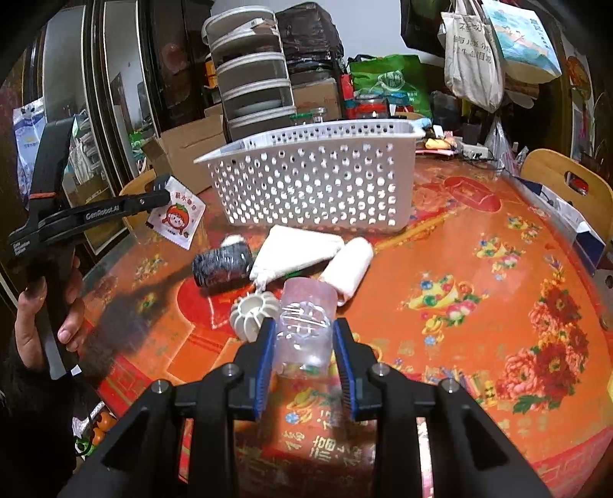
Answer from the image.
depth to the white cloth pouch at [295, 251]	9.0 in
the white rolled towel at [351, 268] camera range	7.9 in
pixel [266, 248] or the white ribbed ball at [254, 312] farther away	pixel [266, 248]
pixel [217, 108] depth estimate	39.9 in
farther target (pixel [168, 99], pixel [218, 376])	pixel [168, 99]
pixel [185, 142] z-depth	19.7 in
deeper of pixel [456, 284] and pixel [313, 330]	pixel [456, 284]
